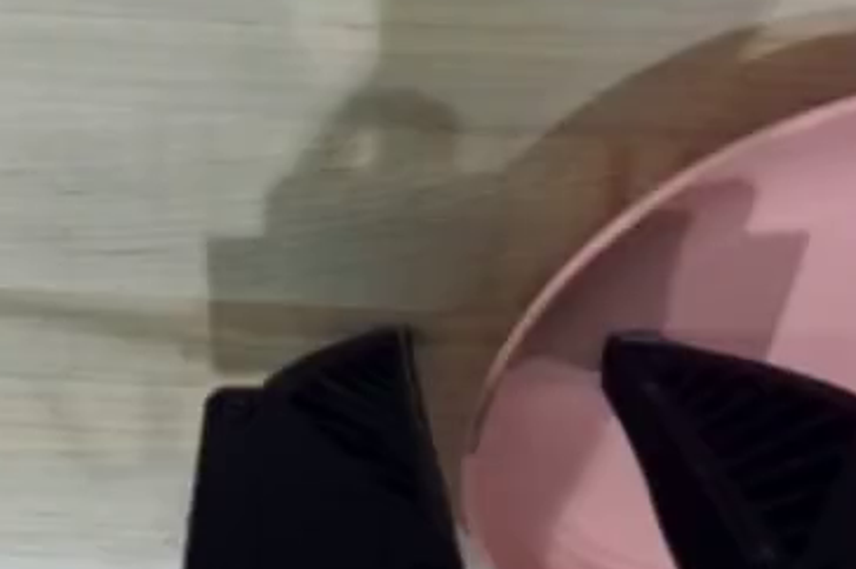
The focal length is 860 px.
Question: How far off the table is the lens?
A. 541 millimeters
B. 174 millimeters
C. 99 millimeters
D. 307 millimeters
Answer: B

